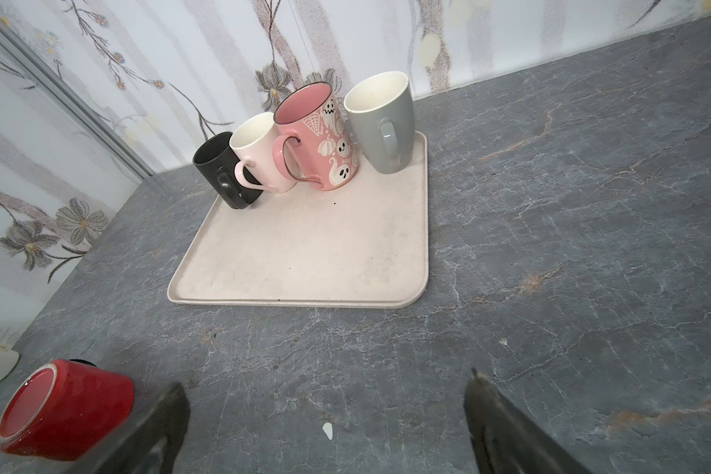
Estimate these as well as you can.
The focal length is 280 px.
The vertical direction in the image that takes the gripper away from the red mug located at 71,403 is up.
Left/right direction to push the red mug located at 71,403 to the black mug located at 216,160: right.
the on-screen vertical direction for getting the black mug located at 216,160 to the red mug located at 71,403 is down
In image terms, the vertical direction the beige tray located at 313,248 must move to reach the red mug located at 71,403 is down.
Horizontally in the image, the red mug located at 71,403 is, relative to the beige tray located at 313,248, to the left.
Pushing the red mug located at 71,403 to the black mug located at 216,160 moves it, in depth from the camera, farther
